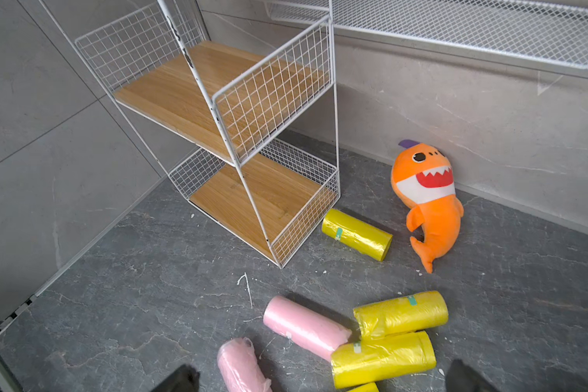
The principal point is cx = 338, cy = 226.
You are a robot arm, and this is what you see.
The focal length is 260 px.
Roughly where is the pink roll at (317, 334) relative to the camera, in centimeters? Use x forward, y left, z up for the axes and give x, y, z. 39.0, 1.7, -14.9
